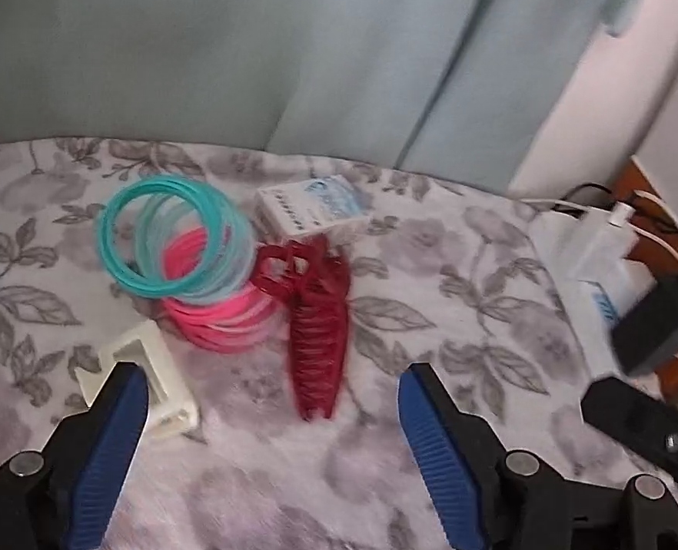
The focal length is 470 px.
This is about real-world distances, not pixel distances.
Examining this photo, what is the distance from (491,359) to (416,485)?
0.103m

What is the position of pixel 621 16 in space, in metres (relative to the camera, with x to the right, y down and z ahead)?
(0.186, -0.155, 0.226)

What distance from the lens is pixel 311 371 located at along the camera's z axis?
24.0 centimetres

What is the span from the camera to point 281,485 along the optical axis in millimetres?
205

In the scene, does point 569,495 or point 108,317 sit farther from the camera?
point 108,317

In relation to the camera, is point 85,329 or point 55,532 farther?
point 85,329

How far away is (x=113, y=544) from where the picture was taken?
163 millimetres

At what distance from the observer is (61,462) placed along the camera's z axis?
0.235ft

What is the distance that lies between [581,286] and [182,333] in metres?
0.284

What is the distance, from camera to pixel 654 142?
33.8 cm

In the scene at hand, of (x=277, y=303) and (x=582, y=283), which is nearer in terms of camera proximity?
(x=277, y=303)

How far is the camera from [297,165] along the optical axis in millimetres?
351

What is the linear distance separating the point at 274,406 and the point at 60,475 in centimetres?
16.7

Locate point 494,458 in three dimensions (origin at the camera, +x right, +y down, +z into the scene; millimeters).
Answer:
(31, 36, 84)

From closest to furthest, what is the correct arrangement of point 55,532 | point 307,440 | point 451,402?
point 55,532, point 451,402, point 307,440

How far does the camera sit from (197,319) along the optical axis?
235 mm

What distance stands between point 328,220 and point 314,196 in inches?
0.89

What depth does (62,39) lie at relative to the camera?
252 mm

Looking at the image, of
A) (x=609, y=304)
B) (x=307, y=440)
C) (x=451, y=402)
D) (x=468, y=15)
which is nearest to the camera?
(x=451, y=402)

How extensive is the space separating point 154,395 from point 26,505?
0.142 metres

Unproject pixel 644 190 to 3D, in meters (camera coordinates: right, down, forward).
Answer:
(0.274, -0.069, 0.350)

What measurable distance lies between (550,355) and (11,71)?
1.441 ft

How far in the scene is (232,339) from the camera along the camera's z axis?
0.796ft
